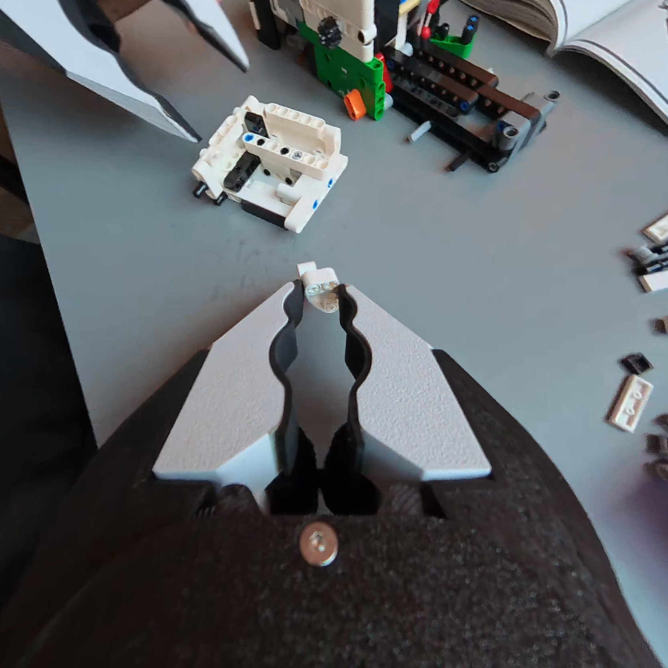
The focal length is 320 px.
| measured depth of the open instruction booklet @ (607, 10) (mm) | 198 |
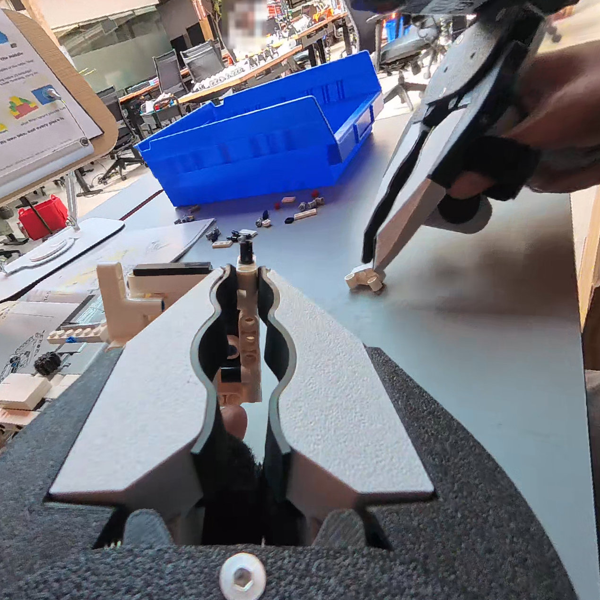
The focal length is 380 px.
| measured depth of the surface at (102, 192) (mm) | 4549 |
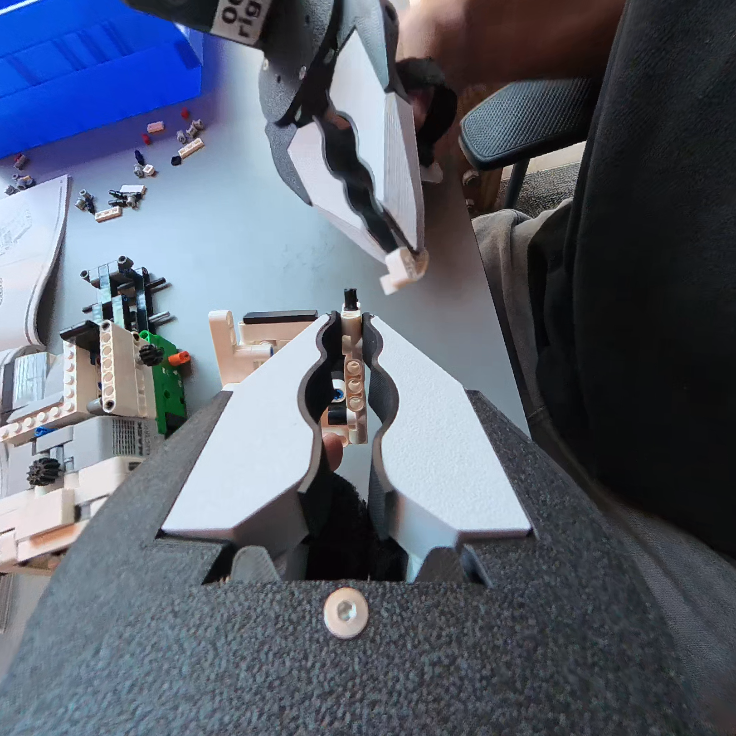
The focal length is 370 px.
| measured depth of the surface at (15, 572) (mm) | 176 |
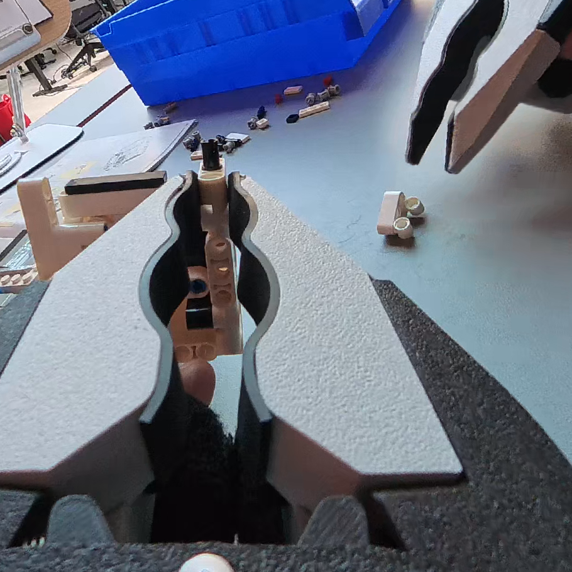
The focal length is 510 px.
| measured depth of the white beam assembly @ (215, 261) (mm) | 140 |
